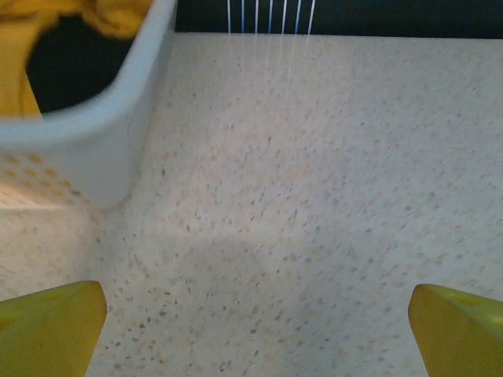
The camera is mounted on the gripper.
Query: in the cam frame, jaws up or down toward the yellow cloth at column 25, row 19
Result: up
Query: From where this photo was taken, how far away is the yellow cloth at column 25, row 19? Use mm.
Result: ~210 mm
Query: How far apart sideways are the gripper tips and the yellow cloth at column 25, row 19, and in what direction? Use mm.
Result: 161 mm to the left
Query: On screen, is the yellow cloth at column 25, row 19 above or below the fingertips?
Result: above
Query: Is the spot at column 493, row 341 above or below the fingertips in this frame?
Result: below
